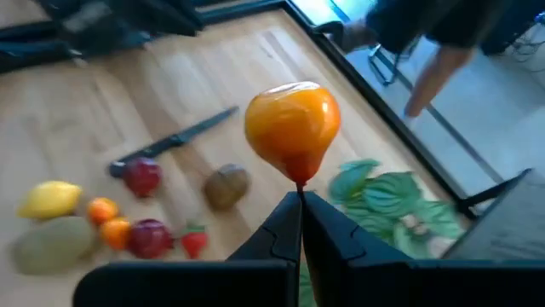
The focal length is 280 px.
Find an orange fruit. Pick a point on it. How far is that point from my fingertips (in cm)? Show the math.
Where the fingertips would meet: at (304, 200), depth: about 10.9 cm
Orange fruit: at (116, 227), depth: about 31.3 cm
Forward = object depth - fingertip depth = 31.3 - 10.9 = 20.4 cm
Right of the fingertips: about -19.6 cm
Down from the fingertips: about 6.6 cm
Straight-line distance = sqrt(forward^2 + right^2 + down^2) = sqrt(20.4^2 + (-19.6)^2 + 6.6^2) = 29.0 cm
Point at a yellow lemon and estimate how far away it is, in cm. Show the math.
Position in the image: (54, 196)
Edge pixels: (49, 182), (49, 217)
Apparent size = 217 - 182 = 35 px
Real size: about 4.0 cm
Depth = focal length * real size / apparent size = 280 * 4.0 / 35 = 32.0 cm
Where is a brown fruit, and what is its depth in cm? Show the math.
Position in the image: (227, 182)
Edge pixels: (209, 202), (244, 169)
Apparent size = sqrt((244 - 209)^2 + (202 - 169)^2) = 48 px
Real size: about 6.2 cm
Depth = focal length * real size / apparent size = 280 * 6.2 / 48 = 36.2 cm
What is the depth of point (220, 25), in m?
0.542
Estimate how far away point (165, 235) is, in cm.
31.6
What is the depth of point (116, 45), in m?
0.447
